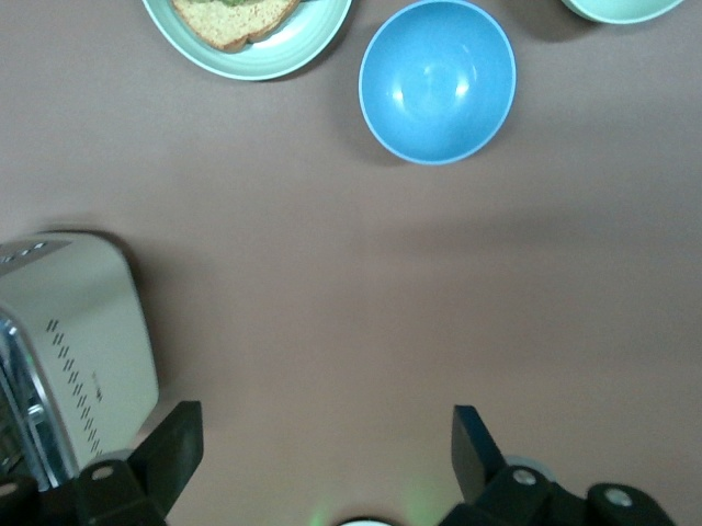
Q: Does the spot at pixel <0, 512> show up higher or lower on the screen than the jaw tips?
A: lower
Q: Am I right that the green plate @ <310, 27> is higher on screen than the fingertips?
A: yes
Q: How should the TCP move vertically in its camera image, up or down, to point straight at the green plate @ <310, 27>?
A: up
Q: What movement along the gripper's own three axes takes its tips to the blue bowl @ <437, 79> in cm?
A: right: 9.0, up: 22.2, forward: 26.6
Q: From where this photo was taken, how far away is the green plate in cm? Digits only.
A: 40.2
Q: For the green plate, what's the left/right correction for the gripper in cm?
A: left: 3.2
